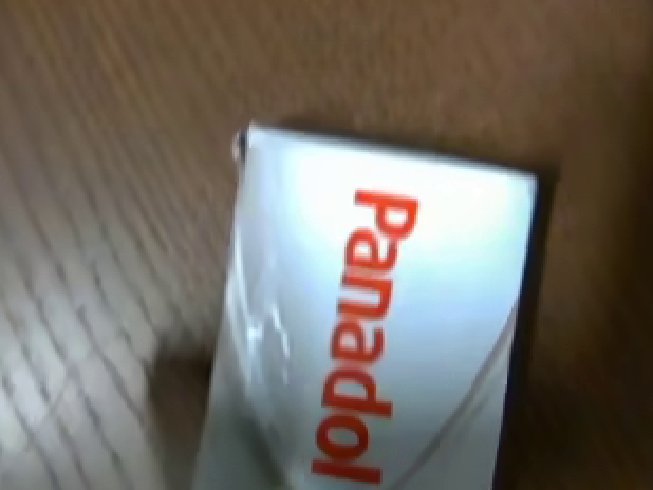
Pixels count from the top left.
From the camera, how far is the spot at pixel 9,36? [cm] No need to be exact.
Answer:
About 14cm
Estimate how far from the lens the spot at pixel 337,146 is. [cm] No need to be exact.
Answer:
About 12cm
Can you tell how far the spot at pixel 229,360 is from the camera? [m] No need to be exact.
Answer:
About 0.11m
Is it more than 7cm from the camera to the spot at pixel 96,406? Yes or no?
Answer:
Yes
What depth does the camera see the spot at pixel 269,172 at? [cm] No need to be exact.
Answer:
About 12cm
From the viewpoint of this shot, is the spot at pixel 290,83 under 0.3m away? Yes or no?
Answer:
Yes
